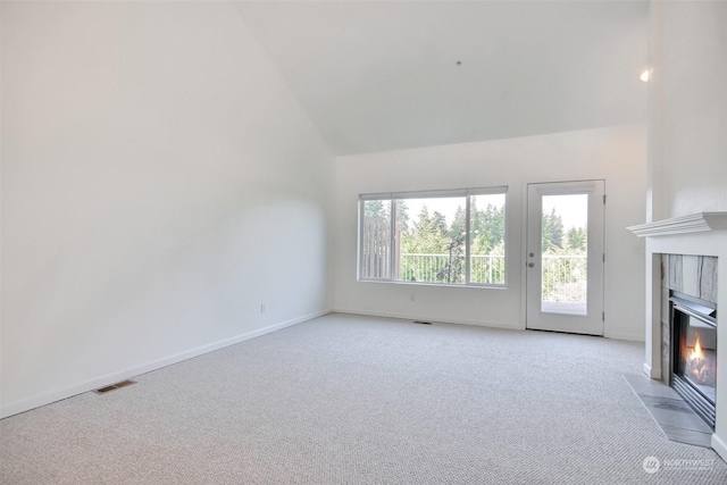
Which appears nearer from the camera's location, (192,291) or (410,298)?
(192,291)

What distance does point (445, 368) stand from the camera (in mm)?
3396

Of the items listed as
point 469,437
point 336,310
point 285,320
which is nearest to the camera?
point 469,437

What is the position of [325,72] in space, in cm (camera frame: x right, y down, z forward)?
(-48, -215, 466)

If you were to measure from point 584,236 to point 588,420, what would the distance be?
3.00 m

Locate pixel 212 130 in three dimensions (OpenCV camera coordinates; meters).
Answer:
(-1.62, -1.21, 3.96)

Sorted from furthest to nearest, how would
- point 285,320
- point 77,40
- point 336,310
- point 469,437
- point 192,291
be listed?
point 336,310
point 285,320
point 192,291
point 77,40
point 469,437

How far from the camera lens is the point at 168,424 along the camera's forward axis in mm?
2305

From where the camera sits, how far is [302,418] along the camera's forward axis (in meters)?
2.38

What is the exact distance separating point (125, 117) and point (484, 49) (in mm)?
3551

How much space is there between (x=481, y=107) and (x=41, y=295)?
4791 millimetres

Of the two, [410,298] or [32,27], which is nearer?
[32,27]

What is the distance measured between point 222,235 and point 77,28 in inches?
82.4

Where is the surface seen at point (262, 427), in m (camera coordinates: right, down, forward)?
(-0.62, 1.14, 2.26)

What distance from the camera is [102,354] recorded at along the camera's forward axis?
2.95 meters

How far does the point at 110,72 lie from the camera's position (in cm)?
298

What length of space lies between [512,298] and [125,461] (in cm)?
457

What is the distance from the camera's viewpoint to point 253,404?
102 inches

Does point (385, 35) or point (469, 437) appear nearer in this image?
point (469, 437)

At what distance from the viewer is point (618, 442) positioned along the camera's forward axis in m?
2.11

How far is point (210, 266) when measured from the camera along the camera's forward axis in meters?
3.93

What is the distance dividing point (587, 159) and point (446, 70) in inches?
85.1

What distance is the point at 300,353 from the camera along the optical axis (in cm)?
382
